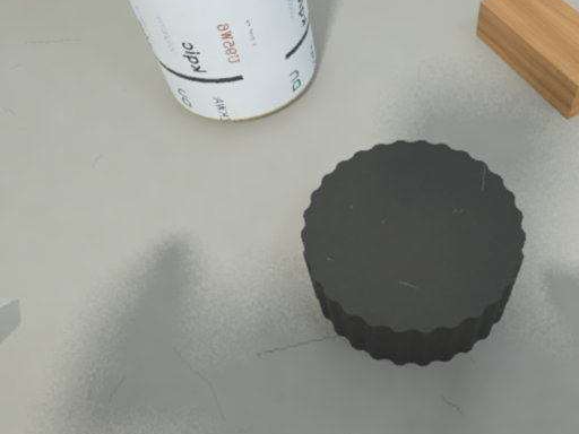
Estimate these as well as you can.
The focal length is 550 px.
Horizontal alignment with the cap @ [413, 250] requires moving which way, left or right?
Right

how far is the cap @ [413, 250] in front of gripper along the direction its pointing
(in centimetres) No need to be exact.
About 4 centimetres

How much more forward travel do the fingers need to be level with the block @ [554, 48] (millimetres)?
About 99 millimetres

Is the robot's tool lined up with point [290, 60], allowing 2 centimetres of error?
No

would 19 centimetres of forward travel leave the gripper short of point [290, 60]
No

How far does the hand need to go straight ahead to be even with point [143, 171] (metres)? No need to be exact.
About 0.09 metres

